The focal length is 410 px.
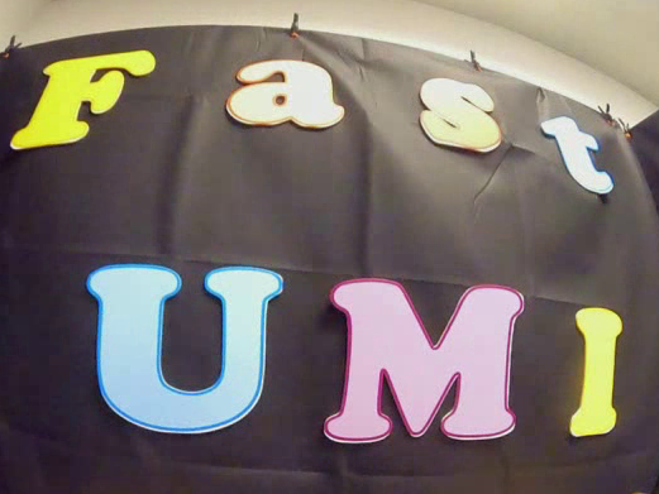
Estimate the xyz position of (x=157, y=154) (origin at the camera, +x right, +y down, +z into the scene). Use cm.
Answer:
(-30.5, -20.8, 68.7)

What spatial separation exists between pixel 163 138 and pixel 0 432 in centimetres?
70.3

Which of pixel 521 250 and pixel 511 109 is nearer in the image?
pixel 521 250

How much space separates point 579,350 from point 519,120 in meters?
0.609

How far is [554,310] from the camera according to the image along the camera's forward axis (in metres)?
0.691

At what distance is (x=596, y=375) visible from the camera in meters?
0.662

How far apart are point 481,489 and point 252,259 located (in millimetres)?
632

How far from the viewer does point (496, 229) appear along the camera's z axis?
73.5cm

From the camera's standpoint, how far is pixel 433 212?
0.723m

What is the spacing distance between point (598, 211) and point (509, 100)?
37.2 centimetres

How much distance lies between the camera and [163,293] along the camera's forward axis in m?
0.605

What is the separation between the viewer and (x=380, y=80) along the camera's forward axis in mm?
840

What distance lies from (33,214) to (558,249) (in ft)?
3.342

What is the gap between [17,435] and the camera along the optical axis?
482mm

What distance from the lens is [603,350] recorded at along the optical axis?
0.679 meters

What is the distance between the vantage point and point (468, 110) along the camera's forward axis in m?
0.855

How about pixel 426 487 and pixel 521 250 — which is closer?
pixel 426 487

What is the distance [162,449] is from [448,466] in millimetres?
499

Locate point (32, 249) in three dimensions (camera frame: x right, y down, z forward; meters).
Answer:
(-0.524, -0.025, 0.586)

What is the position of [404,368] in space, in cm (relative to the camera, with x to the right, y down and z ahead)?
(12.7, 21.9, 62.5)
